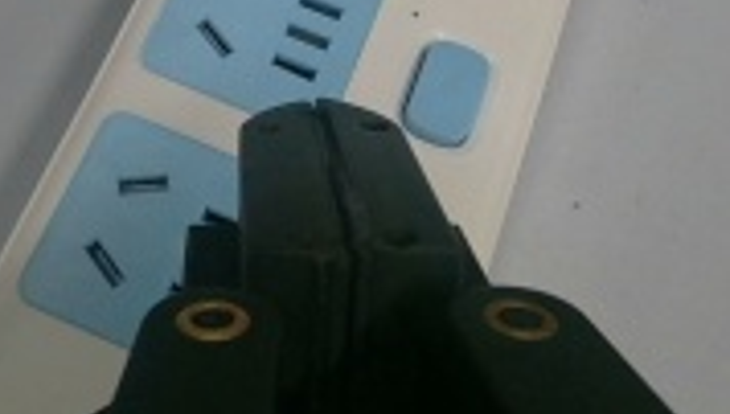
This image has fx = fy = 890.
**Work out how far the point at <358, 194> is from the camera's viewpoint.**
8.8 cm

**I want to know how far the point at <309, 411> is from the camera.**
8.2 cm

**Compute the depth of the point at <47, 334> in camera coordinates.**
12.8 cm

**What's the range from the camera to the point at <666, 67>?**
19.7 cm

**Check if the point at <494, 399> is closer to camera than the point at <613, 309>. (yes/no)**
yes

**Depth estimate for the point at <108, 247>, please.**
13.3 cm

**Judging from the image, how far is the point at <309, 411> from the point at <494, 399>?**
2.0 cm

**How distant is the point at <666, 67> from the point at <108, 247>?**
12.6 cm

